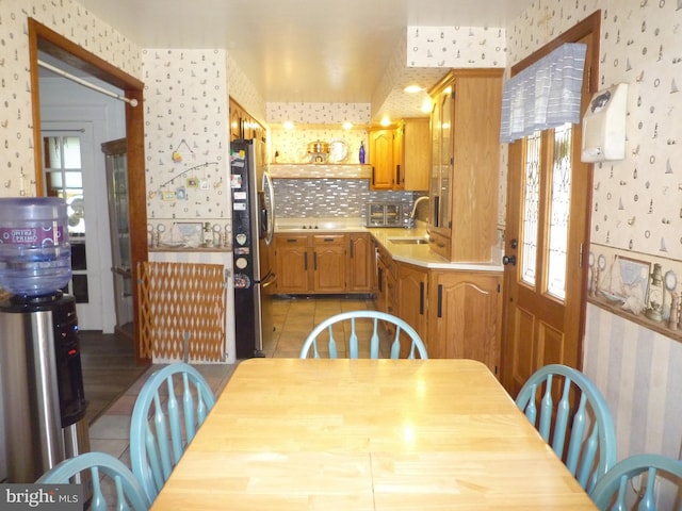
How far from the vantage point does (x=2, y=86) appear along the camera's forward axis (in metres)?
2.05

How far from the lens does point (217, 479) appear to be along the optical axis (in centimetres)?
100

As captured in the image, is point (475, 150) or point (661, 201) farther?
point (475, 150)

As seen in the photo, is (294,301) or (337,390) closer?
(337,390)

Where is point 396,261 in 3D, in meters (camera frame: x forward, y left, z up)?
(3.78, -0.44, -0.05)

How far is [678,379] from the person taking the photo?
5.07 ft

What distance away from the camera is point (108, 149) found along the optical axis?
13.8ft

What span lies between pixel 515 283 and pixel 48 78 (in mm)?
4240

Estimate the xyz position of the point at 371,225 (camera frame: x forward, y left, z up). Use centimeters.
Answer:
(634, -40, 40)

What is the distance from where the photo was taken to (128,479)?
0.96 metres

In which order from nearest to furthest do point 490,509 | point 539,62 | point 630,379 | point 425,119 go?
point 490,509
point 630,379
point 539,62
point 425,119

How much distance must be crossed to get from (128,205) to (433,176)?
2472 millimetres

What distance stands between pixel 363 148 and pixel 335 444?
5.49 metres

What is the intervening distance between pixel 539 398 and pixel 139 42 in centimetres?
352

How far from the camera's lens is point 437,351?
3197 millimetres

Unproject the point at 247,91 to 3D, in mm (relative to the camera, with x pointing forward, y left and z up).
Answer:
(4555, 892, 1575)

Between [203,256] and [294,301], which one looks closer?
[203,256]

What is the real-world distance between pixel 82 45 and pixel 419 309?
2.65 meters

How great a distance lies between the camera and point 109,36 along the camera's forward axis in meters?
3.05

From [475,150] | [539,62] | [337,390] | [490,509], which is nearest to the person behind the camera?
[490,509]

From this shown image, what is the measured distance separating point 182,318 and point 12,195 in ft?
5.84

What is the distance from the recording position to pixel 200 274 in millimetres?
3674

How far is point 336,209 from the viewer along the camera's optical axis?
21.3 feet
